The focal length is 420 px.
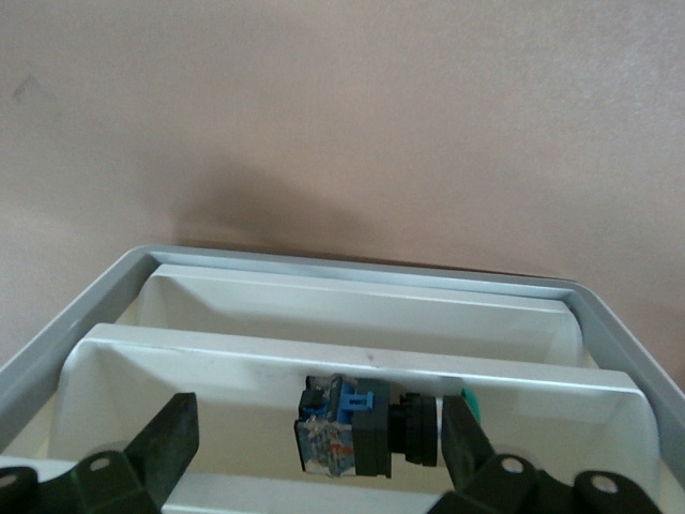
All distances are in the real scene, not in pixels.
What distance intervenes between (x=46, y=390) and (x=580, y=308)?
0.27 m

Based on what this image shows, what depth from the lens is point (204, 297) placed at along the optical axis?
0.25 m

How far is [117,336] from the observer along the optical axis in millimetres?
185

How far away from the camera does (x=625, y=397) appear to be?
176 mm

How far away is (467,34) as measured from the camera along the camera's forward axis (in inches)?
7.84

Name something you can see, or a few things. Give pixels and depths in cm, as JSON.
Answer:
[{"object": "white drawer", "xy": [353, 359], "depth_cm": 18.4}, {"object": "green-capped button", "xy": [365, 422], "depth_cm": 17.0}]

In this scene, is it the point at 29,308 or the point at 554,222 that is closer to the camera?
the point at 554,222

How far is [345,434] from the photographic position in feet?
0.57

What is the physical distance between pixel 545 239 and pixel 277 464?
197 millimetres

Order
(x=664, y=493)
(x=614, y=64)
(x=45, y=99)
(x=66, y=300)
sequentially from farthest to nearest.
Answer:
(x=66, y=300), (x=45, y=99), (x=614, y=64), (x=664, y=493)

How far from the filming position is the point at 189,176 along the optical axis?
247 mm

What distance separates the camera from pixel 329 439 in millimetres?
175

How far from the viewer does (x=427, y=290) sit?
24.7 centimetres

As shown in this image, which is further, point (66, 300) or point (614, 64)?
point (66, 300)

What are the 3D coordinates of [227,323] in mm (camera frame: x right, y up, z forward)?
(-73, -39, 257)

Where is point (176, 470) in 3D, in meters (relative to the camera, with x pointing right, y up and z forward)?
(-0.054, -0.067, 0.132)

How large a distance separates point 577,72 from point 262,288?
0.20 meters

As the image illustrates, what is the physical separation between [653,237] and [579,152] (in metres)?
0.07
